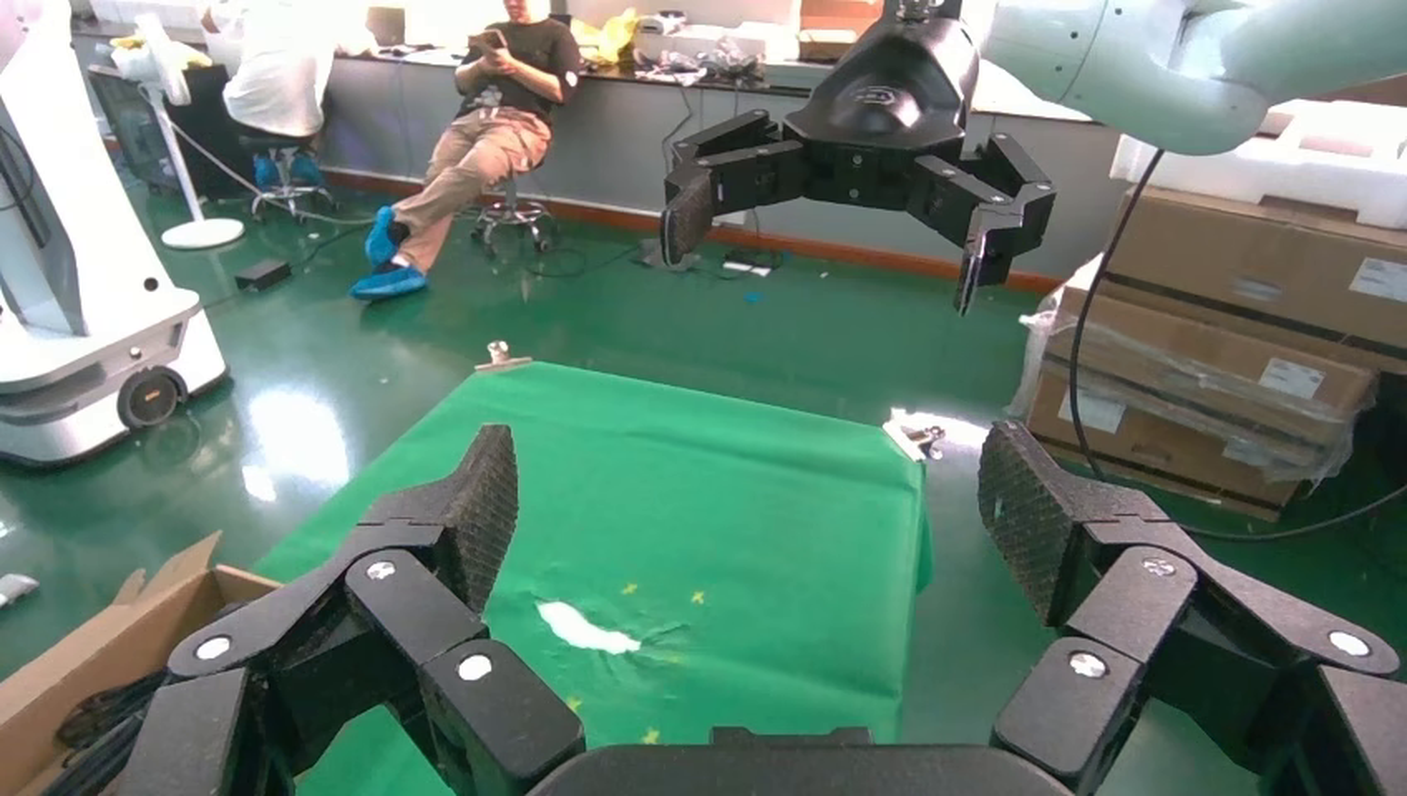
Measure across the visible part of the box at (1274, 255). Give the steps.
Real span ≈ 27.3 cm
Edges: (1252, 335), (1288, 207)
Apparent span = √((1288 - 1252)² + (335 - 207)²) = 133 px
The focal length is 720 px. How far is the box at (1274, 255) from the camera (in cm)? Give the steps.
Distance = focal length · real span / apparent span = 720 · 27.3 / 133 = 147.8 cm
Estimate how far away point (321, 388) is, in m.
2.17
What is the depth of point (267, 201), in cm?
345.6
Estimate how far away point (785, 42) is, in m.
2.81
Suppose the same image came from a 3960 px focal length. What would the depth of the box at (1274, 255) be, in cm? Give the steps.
Distance = focal length · real span / apparent span = 3960 · 27.3 / 133 = 812.8 cm
